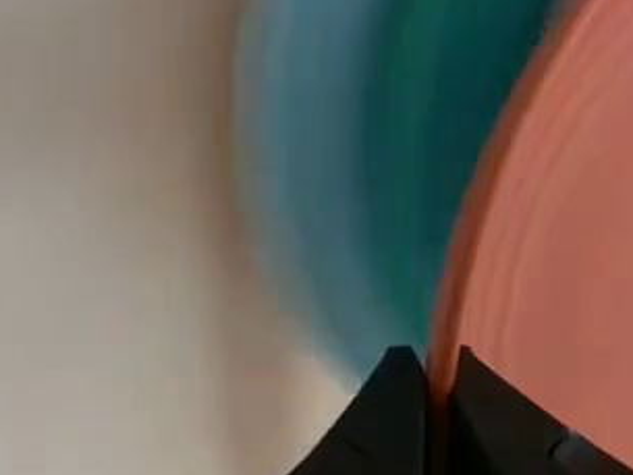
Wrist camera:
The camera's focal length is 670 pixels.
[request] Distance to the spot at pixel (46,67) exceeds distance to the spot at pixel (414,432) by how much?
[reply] Approx. 89 mm.
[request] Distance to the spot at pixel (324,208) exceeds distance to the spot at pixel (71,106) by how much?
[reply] Approx. 28 mm.
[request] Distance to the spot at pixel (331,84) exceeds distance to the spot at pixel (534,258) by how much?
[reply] Approx. 67 mm.
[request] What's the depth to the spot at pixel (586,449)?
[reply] Approx. 68 mm.
